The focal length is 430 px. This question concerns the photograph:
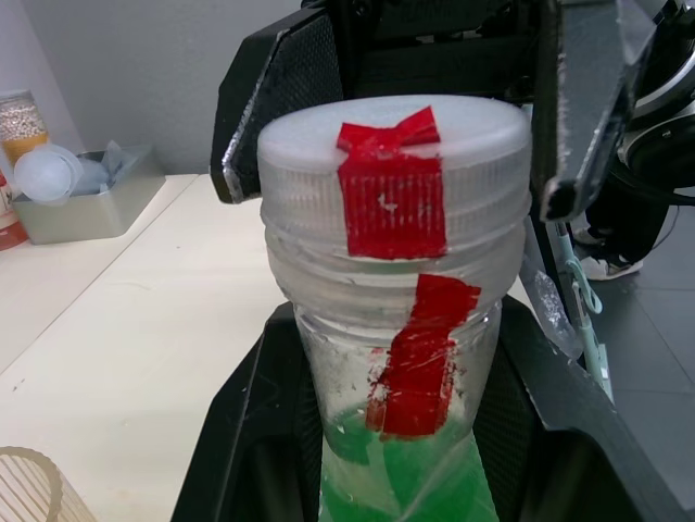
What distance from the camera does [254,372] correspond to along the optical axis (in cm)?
6.5

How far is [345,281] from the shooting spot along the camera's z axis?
2.17 inches

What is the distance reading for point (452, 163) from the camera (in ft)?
0.17

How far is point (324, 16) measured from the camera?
9.5 centimetres

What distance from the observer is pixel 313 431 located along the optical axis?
6.5cm

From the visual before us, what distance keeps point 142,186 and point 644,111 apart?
1.718 feet

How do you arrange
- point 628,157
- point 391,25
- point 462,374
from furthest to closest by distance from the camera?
point 628,157
point 391,25
point 462,374

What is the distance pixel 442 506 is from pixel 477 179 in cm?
5.5

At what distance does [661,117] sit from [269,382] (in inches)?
10.07

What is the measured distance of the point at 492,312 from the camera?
61 millimetres

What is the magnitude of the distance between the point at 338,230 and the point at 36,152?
493 mm

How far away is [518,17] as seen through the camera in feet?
0.31

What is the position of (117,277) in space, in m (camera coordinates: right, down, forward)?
(-0.218, 0.016, 0.404)

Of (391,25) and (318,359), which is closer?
(318,359)

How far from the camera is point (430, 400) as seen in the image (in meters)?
0.06

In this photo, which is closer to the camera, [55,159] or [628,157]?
[628,157]

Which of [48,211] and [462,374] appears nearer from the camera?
[462,374]

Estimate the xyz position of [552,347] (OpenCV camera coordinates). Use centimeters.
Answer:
(3.1, 1.3, 6.4)

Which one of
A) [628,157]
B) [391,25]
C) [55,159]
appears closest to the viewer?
[391,25]

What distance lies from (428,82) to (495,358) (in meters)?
0.07

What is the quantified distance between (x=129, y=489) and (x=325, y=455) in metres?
0.21

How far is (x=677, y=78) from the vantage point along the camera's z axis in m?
0.21

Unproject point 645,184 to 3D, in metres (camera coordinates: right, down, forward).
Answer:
(0.173, -0.044, 0.245)
